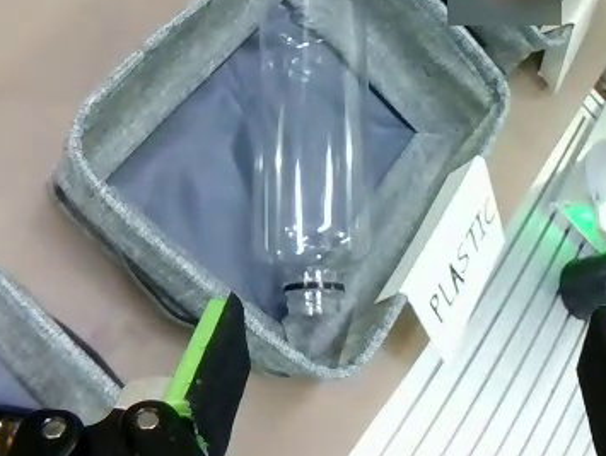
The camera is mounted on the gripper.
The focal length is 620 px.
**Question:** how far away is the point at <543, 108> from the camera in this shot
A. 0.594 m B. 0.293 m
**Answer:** A. 0.594 m

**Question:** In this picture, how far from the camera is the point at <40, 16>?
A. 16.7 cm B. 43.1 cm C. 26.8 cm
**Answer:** B. 43.1 cm

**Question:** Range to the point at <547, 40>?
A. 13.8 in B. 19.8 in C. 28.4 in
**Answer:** B. 19.8 in

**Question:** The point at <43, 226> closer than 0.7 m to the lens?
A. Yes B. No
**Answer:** A. Yes

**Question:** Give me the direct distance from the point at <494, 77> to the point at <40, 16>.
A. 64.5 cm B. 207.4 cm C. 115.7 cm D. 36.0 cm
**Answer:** D. 36.0 cm

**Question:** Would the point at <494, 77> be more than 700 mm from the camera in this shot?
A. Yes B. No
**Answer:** B. No

